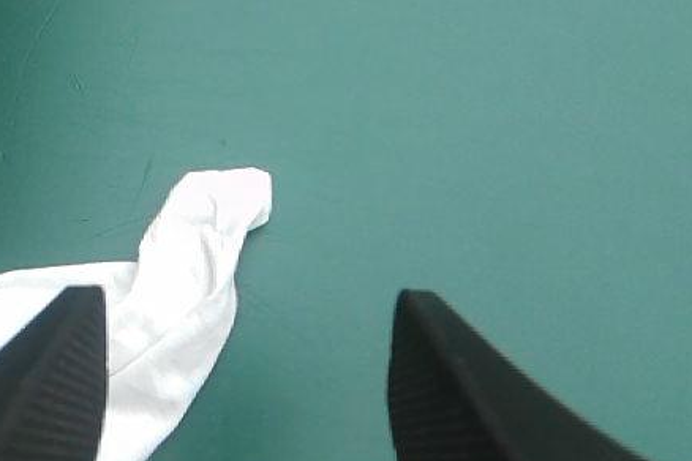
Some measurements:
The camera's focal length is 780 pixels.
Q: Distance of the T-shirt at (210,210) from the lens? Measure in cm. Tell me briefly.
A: 35.3 centimetres.
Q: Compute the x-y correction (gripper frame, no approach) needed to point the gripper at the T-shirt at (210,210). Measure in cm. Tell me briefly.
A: You'd move 1.6 centimetres to the left and 8.2 centimetres down.
